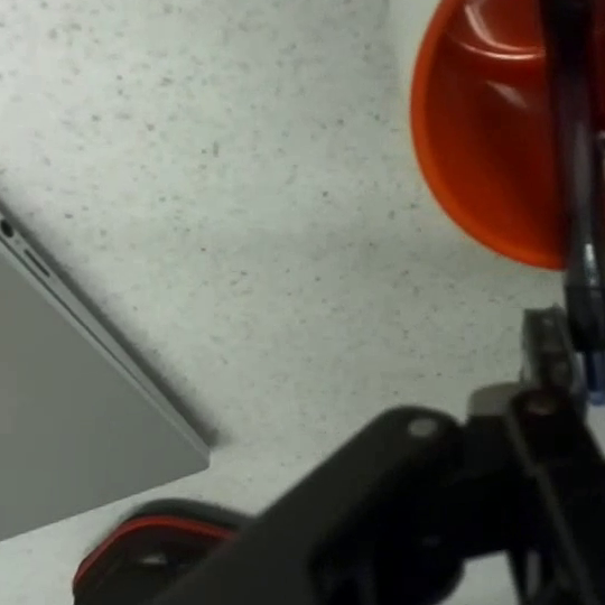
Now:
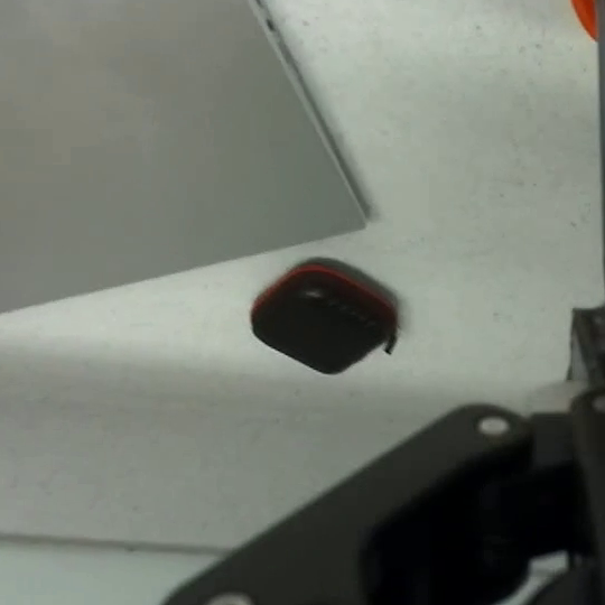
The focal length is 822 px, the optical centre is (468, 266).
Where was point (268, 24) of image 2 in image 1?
[2, 226]
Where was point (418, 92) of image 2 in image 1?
[255, 284]
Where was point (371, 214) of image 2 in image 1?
[218, 441]
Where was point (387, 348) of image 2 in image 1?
hidden
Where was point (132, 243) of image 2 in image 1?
out of view
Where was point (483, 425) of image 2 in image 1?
on the gripper
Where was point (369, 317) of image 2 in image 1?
hidden
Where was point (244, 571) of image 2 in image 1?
on the gripper
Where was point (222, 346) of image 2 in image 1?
out of view
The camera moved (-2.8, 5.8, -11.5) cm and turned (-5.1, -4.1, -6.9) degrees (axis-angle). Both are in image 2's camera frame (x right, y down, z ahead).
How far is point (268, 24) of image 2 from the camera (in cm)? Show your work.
Match in image 1: (2, 226)
Lens distortion: small
Corrected for the turn = (2, 226) rotated by (5.1, 4.1, 6.9) degrees = (84, 104)
Shift in x = 84 − 268 = -184 px
Pixels from centre = 84 − 468 = -384 px
Depth = (focal length × move right − pixels from centre × move ahead) / shift = (822 × (-2.8) − (-384) × (-11.5)) / (-184) = (-2301.6 − 4416) / (-184) = -6717.6 / (-184) = 36.5 cm
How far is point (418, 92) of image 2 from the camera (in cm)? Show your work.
Match in image 1: (255, 284)
Lens distortion: small
Corrected for the turn = (255, 284) rotated by (5.1, 4.1, 6.9) degrees = (320, 189)
Shift in x = 320 − 418 = -98 px
Pixels from centre = 320 − 468 = -148 px
Depth = (focal length × move right − pixels from centre × move ahead) / shift = (822 × (-2.8) − (-148) × (-11.5)) / (-98) = (-2301.6 − 1702) / (-98) = -4003.6 / (-98) = 40.9 cm
